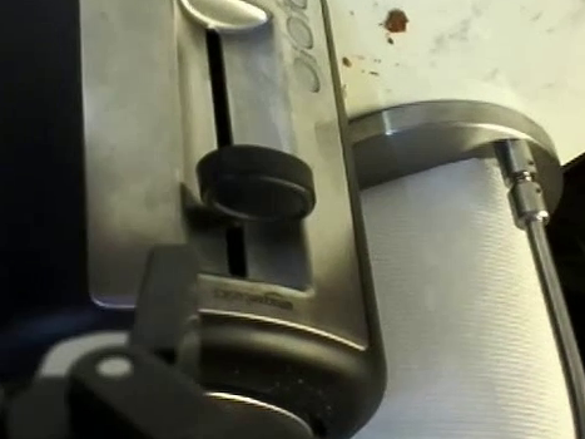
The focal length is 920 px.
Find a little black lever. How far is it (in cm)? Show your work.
Location: (257, 182)
Edge pixels: (198, 183), (313, 183)
Size in pixels = 313 - 198 = 115 px
Actual size ~ 3.3 cm
Distance = focal length * actual size / size in pixels = 920 * 3.3 / 115 = 26.4 cm
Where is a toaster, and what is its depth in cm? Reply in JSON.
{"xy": [137, 142], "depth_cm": 26.5}
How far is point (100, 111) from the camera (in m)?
0.267
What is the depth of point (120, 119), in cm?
26.8
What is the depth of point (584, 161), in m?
0.536
